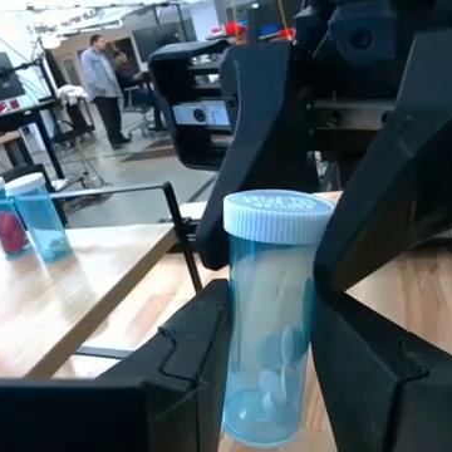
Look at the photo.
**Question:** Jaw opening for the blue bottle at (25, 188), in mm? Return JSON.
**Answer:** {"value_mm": 23}

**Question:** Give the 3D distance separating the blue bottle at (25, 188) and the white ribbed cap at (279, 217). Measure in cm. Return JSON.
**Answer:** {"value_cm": 25}

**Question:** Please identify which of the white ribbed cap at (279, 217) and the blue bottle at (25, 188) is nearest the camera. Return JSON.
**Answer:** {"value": "white ribbed cap"}

